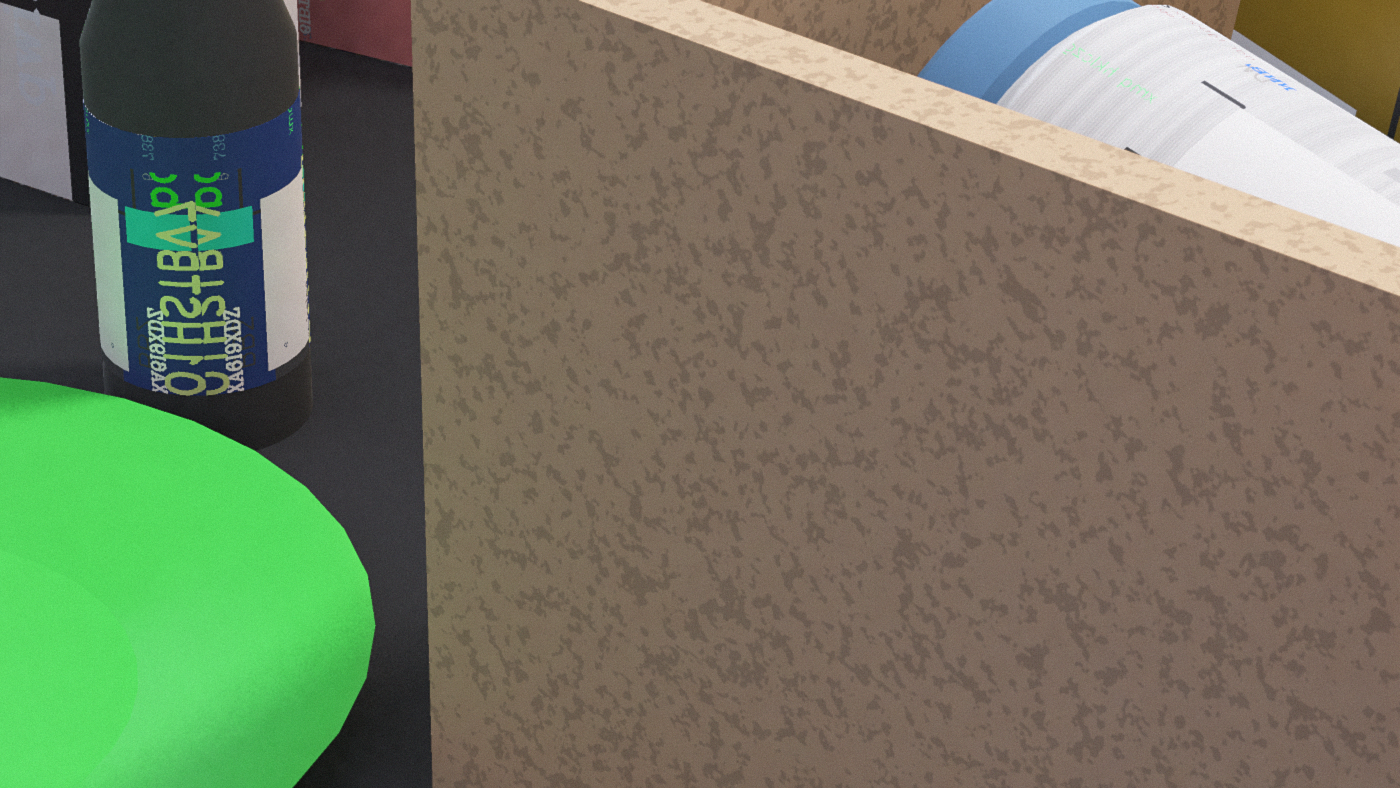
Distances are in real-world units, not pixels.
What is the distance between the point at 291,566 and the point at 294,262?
84 millimetres

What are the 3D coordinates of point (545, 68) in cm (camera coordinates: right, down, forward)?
(-2.4, -5.1, 63.6)

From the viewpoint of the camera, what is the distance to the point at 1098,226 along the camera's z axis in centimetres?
57.2

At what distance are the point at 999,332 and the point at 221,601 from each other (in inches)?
9.06

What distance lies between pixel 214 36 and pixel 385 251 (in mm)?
133

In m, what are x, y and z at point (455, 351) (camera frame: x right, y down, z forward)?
(-0.041, -0.007, 0.676)

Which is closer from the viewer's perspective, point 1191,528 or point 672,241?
point 1191,528

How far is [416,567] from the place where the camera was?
0.803 metres

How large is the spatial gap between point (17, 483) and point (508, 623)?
0.159 meters

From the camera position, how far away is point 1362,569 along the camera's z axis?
562 millimetres

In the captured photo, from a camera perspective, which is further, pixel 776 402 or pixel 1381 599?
pixel 776 402

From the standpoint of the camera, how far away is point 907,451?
61.4 centimetres

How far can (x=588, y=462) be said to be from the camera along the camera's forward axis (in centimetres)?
66.4

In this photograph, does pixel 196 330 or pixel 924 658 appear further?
pixel 196 330

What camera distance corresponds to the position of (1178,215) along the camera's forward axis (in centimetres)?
56.1

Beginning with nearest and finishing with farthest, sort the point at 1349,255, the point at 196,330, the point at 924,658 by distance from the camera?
the point at 1349,255, the point at 924,658, the point at 196,330

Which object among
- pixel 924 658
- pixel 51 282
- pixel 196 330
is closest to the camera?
pixel 924 658

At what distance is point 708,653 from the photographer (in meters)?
0.662

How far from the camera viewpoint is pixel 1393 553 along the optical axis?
558 millimetres

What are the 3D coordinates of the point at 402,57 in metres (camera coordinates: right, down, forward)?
(-0.075, -0.084, 1.013)

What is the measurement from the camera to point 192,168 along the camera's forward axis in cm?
80.8

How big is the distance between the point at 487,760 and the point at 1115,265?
7.44 inches

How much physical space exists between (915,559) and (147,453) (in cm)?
24.1
